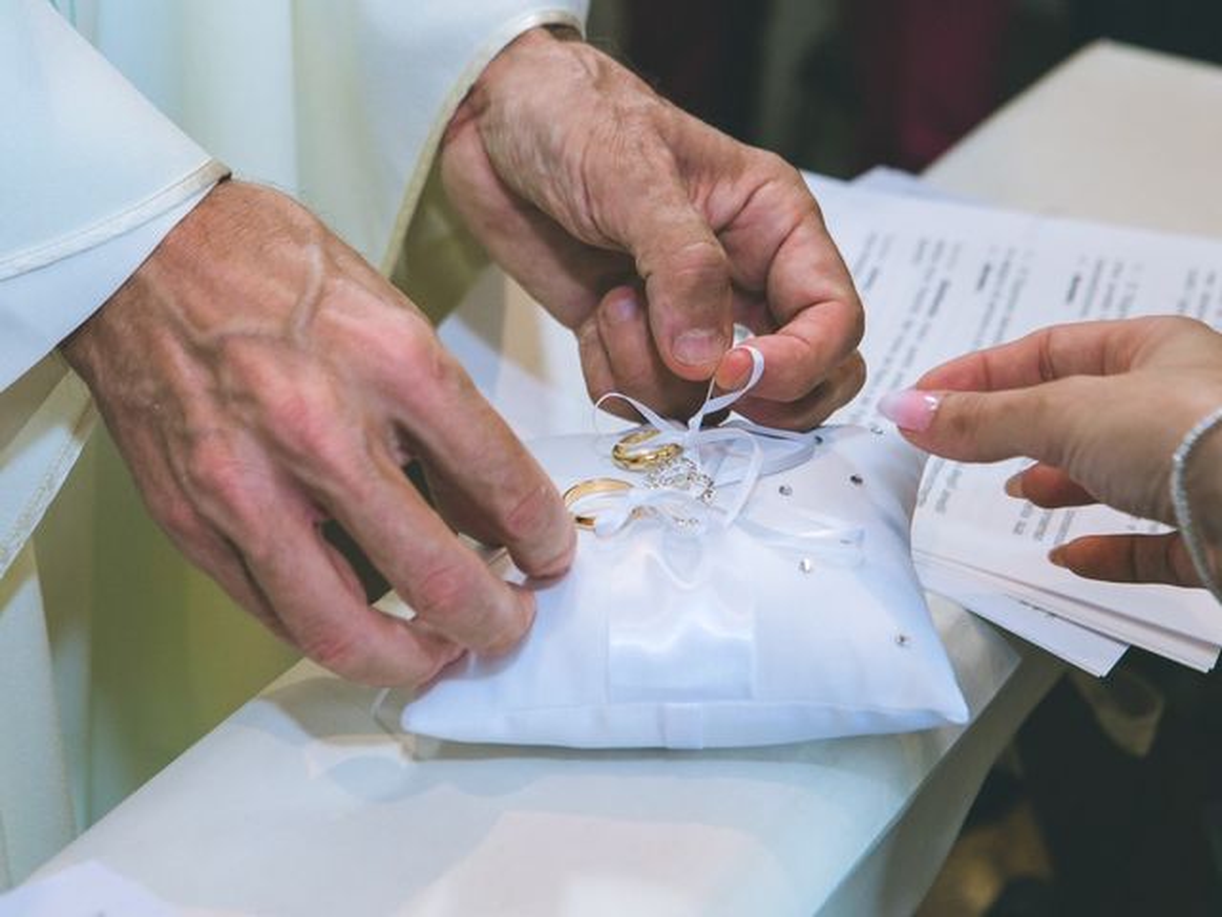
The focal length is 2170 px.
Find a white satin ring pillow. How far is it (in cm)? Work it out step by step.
Pixel: (720, 621)
Edge pixels: (405, 707), (915, 575)
Apparent span = sqrt((915 - 405)**2 + (707 - 575)**2) = 527 px
Actual span ~ 15.5 cm
Depth = focal length * actual span / apparent span = 2170 * 15.5 / 527 = 63.8 cm
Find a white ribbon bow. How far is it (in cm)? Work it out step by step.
Pixel: (728, 472)
Edge pixels: (598, 407), (862, 530)
Apparent span = sqrt((862 - 598)**2 + (530 - 407)**2) = 291 px
Actual span ~ 9.0 cm
Depth = focal length * actual span / apparent span = 2170 * 9.0 / 291 = 67.1 cm
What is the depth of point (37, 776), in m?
0.716
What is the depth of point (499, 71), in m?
0.789
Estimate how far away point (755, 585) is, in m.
0.639
